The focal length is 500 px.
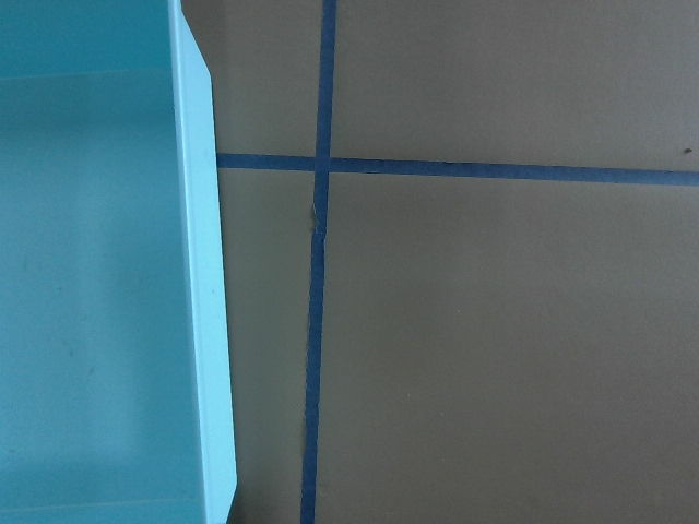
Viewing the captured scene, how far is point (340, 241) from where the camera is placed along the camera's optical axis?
361 mm

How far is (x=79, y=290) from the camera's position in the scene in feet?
1.165

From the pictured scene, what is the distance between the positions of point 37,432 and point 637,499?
430 mm

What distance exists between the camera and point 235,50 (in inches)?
14.19

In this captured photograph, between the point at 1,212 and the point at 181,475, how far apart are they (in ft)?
0.737

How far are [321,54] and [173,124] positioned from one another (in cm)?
11.7

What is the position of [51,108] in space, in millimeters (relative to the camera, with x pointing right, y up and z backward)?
(-211, 107, -356)

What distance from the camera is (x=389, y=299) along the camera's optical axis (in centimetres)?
36.1

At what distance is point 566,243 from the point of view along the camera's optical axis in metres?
0.363

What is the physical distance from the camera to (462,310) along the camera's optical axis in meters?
0.362

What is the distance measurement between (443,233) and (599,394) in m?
0.161

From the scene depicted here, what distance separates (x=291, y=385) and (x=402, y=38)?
10.28 inches

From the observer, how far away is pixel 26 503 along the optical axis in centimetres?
35.3

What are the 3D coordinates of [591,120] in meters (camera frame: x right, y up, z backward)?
(0.173, 0.101, -0.364)

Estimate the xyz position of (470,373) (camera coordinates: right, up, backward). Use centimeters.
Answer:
(8.5, -8.1, -36.2)

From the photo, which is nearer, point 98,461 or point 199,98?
point 199,98

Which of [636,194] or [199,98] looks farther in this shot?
[636,194]

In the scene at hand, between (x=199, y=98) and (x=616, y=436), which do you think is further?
(x=616, y=436)

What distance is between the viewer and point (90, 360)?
0.355 m

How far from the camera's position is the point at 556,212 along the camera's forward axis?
363 millimetres

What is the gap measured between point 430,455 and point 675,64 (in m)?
0.334
